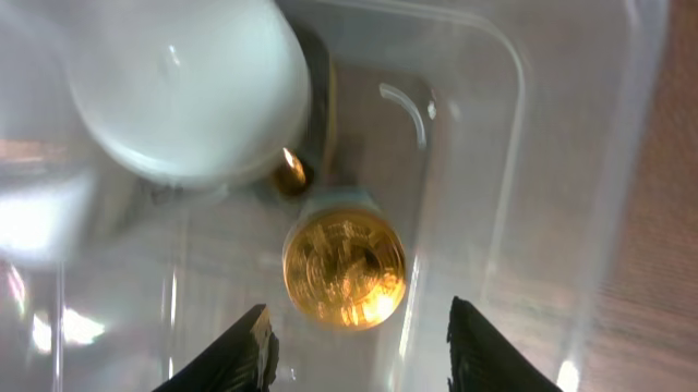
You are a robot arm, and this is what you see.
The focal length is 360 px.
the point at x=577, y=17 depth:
16 centimeters
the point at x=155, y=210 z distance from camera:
17 centimeters
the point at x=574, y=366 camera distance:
18 centimeters
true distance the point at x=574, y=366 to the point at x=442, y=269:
9 centimeters
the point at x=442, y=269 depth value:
17 centimeters
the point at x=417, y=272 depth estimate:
17 centimeters
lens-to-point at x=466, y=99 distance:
16 centimeters
